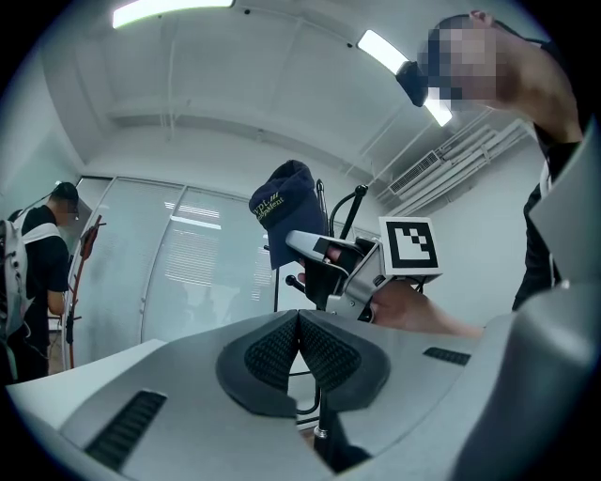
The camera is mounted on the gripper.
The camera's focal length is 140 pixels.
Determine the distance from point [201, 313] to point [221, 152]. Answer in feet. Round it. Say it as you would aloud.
Six feet
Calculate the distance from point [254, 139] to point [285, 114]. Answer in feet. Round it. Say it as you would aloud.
Two feet
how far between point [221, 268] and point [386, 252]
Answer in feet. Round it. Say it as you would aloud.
Four feet
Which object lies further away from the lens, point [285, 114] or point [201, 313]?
Point [285, 114]
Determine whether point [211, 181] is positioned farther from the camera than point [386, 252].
Yes
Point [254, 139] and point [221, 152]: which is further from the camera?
Point [254, 139]
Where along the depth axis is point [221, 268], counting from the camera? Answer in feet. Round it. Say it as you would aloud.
Four feet
